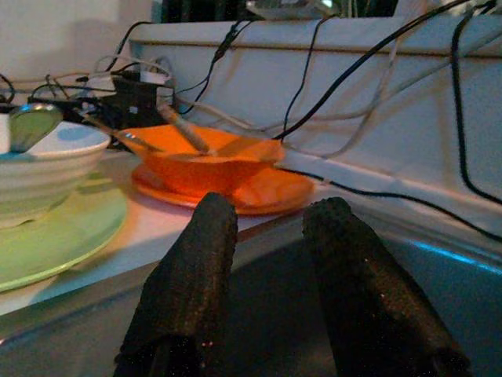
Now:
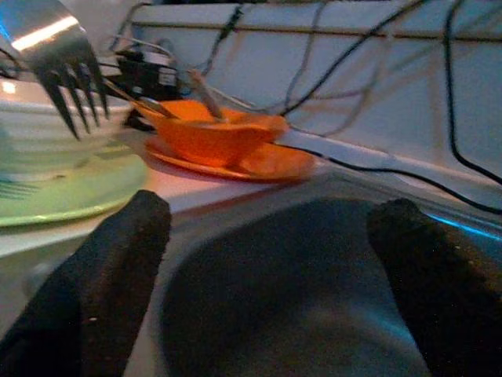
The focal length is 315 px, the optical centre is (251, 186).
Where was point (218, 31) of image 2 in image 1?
[216, 49]
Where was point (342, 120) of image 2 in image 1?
[344, 141]
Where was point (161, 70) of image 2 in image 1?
[158, 89]
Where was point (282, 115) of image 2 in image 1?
[280, 137]
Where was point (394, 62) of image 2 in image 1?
[398, 81]
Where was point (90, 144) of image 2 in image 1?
[61, 187]
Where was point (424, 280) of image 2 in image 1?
on the gripper
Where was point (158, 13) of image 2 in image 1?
[156, 31]
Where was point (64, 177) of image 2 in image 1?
[35, 222]
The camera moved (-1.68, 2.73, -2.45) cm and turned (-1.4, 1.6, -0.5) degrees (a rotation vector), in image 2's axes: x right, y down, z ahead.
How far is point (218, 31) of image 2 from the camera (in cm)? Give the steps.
Same point in image 1: (216, 49)
Lens distortion: small
With the camera's turn undone = (216, 49) rotated by (1.4, -1.6, 0.5) degrees = (208, 39)
Shift in x = 208 − 218 = -10 px
Pixels from centre = 208 − 251 = -43 px
Depth = (focal length × move right − pixels from centre × move ahead) / shift = (315 × (-1.68) − (-43) × (-2.45)) / (-10) = (-529.2 − 105.35) / (-10) = -634.55 / (-10) = 63.5 cm
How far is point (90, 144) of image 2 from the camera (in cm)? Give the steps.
Same point in image 1: (61, 187)
Lens distortion: small
With the camera's turn undone = (61, 187) rotated by (1.4, -1.6, 0.5) degrees = (49, 178)
Shift in x = 49 − 90 = -41 px
Pixels from centre = 49 − 251 = -202 px
Depth = (focal length × move right − pixels from centre × move ahead) / shift = (315 × (-1.68) − (-202) × (-2.45)) / (-41) = (-529.2 − 494.9) / (-41) = -1024.1 / (-41) = 25.0 cm
